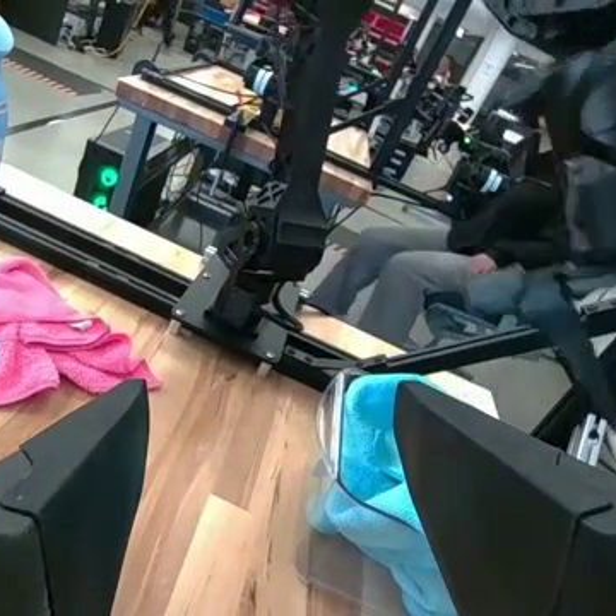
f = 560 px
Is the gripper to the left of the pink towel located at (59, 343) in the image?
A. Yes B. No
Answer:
B. No
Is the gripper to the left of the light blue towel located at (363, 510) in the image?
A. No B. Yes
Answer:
B. Yes
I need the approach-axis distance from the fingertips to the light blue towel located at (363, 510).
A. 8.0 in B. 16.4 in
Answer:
A. 8.0 in
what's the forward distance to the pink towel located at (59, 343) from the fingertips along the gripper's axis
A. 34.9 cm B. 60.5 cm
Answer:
A. 34.9 cm
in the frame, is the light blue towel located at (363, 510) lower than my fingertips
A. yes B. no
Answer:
A. yes
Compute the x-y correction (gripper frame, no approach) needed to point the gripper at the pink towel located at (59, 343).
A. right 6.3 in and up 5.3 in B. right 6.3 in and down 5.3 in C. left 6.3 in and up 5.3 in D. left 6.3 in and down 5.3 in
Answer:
D. left 6.3 in and down 5.3 in
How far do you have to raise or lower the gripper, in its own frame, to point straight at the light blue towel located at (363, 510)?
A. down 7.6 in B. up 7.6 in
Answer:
A. down 7.6 in
